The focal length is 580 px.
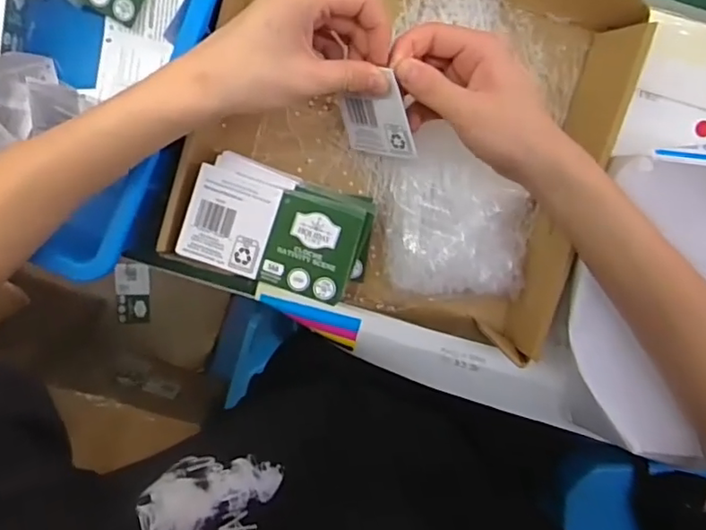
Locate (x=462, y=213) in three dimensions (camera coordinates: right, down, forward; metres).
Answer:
(0.087, -0.041, 0.459)

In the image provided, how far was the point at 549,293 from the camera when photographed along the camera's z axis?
450mm

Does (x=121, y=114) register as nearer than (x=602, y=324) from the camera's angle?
Yes

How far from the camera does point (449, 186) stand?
45.7cm

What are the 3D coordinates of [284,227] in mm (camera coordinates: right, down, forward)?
(-51, -28, 427)

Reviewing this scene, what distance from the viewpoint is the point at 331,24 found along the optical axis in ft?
1.242

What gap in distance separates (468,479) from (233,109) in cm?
57.8

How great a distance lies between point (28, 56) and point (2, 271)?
0.666 feet

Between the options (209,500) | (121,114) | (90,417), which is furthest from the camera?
(90,417)

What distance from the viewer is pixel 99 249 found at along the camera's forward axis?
407 millimetres

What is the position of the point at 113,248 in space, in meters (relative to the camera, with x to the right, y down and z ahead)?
(-0.169, -0.011, 0.407)

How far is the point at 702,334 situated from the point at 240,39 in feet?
1.118

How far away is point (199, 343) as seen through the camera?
4.052 feet

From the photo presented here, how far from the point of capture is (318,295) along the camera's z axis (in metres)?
0.432

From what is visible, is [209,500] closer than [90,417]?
Yes

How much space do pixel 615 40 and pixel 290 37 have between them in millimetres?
259

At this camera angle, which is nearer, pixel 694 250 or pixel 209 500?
pixel 209 500

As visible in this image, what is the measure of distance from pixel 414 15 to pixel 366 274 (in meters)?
0.211

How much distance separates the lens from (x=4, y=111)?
0.466 m

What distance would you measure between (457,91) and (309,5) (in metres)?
0.106

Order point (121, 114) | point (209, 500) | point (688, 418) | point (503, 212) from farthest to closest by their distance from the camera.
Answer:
1. point (503, 212)
2. point (688, 418)
3. point (121, 114)
4. point (209, 500)

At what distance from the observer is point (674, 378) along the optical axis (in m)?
0.389

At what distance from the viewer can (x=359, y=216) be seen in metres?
0.429
